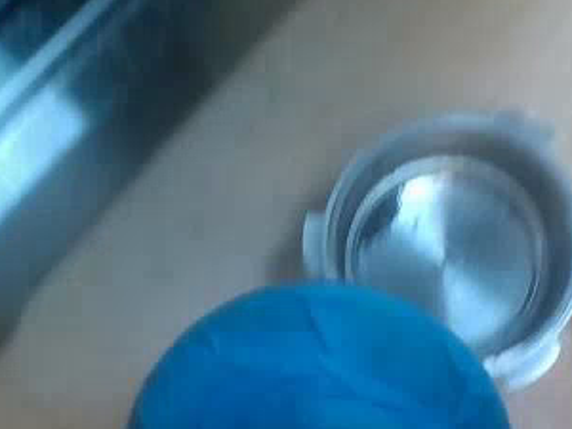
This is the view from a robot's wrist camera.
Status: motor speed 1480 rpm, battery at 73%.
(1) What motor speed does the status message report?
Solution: 1480 rpm
(2) How far away from the viewer does pixel (515,201) sit? (Unit: cm)
Solution: 27.2 cm
(3) The blue tamper seen at (311,407) is how far from the spot seen at (454,239)? (Unit: cm)
Solution: 16.4 cm
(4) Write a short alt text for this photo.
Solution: A blurry close-up of a rounded object in front of a round, shallow container on a pale surface.
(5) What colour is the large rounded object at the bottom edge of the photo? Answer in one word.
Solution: Blue
(6) what depth is pixel (58,166) at
(Unit: cm)
Solution: 24.8 cm
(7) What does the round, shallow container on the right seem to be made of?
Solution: Shiny metal
